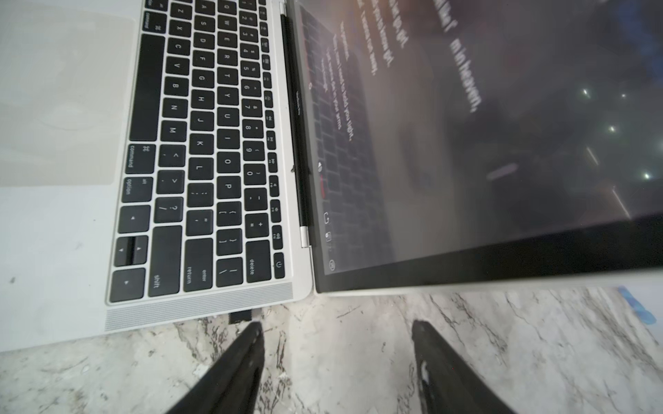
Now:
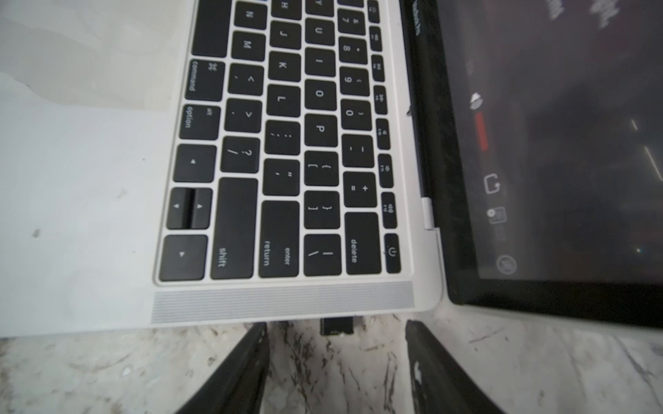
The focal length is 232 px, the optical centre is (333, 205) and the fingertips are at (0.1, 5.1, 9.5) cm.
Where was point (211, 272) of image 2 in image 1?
[148, 292]
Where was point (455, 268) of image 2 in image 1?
[320, 270]
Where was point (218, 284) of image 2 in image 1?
[154, 300]
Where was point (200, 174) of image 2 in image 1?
[138, 226]
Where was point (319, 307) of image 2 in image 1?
[227, 306]
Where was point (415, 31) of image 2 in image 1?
[298, 112]
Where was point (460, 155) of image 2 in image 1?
[315, 200]
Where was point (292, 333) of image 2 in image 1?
[211, 326]
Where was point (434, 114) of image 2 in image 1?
[307, 170]
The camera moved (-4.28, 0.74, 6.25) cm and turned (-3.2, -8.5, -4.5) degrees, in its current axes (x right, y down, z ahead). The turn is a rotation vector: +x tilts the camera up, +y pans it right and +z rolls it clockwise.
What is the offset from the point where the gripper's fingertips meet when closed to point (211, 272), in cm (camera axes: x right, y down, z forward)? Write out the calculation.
Same point in image 1: (148, 292)
Lens distortion: small
Without the rotation = (148, 292) rotated by (3.2, 8.5, 4.5) degrees = (196, 258)
Disparity in x = 196 - 211 = -15 px
Pixels from centre = 196 - 333 = -137 px
Depth = (focal length * move right - pixels from centre * move ahead) / disparity = (232 * (-4.28) - (-137) * 6.25) / (-15) = (-992.96 - (-856.25)) / (-15) = -136.71 / (-15) = 9.1 cm
Right of the camera ~ -4.8 cm
Down from the camera ~ 2.4 cm
Offset = (right, down, depth) - fingertips = (-4.8, 2.4, 9.1) - (0.1, 5.1, 9.5) = (-4.9, -2.7, -0.4) cm
Between the fingers? no
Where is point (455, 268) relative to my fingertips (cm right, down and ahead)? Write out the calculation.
Same point in image 1: (320, 270)
Lens distortion: small
Without the rotation = (320, 270) rotated by (3.2, 8.5, 4.5) degrees = (350, 256)
Disparity in x = 350 - 455 = -105 px
Pixels from centre = 350 - 333 = 17 px
Depth = (focal length * move right - pixels from centre * move ahead) / disparity = (232 * (-4.28) - 17 * 6.25) / (-105) = (-992.96 - 106.25) / (-105) = -1099.21 / (-105) = 10.5 cm
Right of the camera ~ 5.5 cm
Down from the camera ~ 2.6 cm
Offset = (right, down, depth) - fingertips = (5.5, 2.6, 10.5) - (0.1, 5.1, 9.5) = (5.4, -2.5, 1.0) cm
Between the fingers? no
